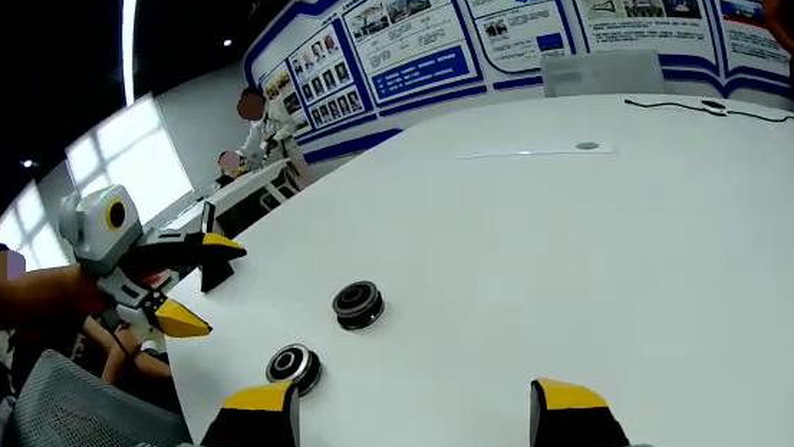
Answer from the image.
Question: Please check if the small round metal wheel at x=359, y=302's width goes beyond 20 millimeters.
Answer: Yes

